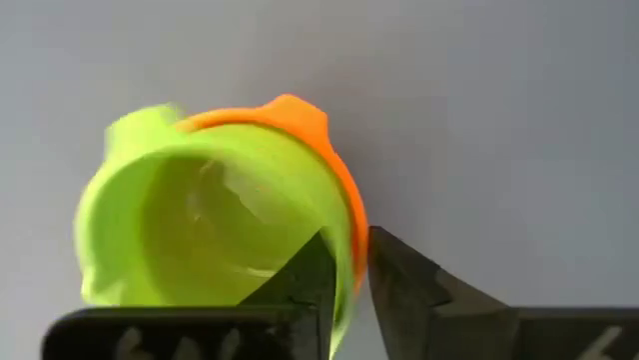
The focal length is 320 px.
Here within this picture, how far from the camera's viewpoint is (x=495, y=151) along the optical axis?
15.0 cm

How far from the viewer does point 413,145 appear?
152mm

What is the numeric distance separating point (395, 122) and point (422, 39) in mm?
39

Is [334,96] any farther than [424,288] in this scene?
Yes

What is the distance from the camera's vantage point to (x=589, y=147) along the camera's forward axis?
14.7 cm

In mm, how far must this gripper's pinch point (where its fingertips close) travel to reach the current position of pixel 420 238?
61

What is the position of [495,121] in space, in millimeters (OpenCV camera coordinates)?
(80, -29, 148)

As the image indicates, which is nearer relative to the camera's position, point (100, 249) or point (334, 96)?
point (100, 249)

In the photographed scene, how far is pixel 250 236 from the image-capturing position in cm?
13.3

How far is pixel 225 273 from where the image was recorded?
132mm

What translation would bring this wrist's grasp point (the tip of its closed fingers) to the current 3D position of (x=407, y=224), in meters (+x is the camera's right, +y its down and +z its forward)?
(0.031, 0.001, 0.047)

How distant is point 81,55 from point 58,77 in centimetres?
1.7

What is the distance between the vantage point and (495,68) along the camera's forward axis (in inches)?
5.72

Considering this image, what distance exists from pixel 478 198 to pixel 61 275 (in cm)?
22.3

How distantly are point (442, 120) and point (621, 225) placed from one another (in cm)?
9.9

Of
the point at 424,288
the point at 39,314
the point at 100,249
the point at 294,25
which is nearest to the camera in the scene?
the point at 424,288

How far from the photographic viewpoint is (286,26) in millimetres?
148

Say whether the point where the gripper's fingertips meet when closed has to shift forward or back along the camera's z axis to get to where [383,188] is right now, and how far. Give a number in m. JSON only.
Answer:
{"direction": "forward", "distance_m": 0.046}

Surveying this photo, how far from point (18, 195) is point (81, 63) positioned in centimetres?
8.0

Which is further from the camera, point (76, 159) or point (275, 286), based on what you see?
point (76, 159)

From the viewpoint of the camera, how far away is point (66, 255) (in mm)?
174

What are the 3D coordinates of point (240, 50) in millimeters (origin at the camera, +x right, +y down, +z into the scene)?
(-38, -62, 151)

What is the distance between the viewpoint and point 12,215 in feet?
0.570

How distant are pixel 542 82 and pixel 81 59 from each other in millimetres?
219

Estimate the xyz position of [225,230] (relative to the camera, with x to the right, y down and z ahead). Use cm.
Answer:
(-4.0, 1.9, 13.4)

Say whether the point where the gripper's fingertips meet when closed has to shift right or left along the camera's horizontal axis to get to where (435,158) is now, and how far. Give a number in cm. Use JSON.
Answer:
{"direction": "right", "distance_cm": 4.4}

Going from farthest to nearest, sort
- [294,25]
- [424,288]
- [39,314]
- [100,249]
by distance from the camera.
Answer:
[39,314] > [294,25] > [100,249] > [424,288]
